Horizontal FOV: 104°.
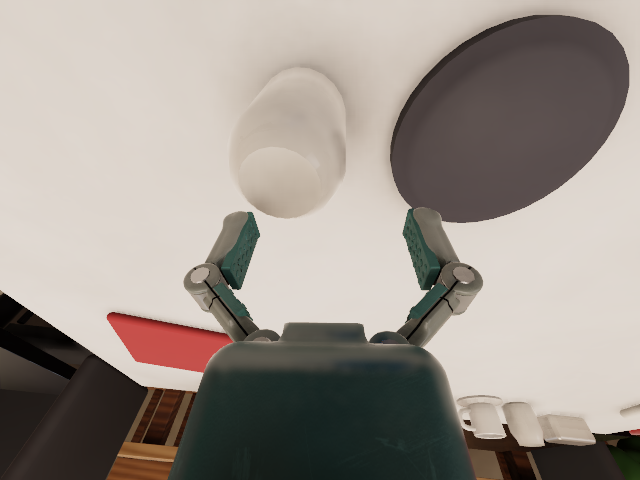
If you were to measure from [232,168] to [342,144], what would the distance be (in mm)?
55

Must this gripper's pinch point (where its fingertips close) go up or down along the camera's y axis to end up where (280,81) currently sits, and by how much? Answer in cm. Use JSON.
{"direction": "up", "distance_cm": 8.0}

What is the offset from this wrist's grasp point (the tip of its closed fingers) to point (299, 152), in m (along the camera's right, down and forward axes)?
(-0.013, -0.029, -0.011)

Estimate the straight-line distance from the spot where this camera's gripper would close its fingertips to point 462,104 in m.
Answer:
0.118

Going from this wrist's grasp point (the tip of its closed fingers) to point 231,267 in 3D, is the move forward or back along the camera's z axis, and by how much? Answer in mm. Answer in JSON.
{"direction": "back", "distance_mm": 25}

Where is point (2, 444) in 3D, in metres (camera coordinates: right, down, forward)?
(-1.412, 0.909, 1.110)

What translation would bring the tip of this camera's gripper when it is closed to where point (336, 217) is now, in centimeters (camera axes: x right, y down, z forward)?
(1.2, -1.4, 13.5)

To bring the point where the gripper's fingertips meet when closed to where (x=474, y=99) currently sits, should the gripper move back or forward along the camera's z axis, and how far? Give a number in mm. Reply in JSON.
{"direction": "forward", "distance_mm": 33}

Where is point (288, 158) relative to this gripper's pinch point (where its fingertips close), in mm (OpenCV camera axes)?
(-18, -27, -10)

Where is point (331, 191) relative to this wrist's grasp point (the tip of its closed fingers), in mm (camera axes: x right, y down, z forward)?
(1, -15, 7)

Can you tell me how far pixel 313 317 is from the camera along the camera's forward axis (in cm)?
40.8

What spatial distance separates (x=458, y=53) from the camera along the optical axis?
0.146 meters

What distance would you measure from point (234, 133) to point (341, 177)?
5.6cm

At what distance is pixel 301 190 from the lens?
12.2cm

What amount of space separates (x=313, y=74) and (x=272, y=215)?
0.310 feet

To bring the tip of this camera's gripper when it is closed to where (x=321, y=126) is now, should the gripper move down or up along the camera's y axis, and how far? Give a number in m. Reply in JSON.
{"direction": "up", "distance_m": 0.043}

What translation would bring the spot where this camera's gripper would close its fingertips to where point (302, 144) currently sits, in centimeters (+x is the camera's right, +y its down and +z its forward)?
(-1.2, -3.2, -1.2)

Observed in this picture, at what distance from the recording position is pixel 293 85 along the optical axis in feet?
0.433

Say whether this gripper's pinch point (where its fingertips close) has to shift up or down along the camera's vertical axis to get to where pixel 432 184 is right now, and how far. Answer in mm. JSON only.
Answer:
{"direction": "up", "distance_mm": 34}

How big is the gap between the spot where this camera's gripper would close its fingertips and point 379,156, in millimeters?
114
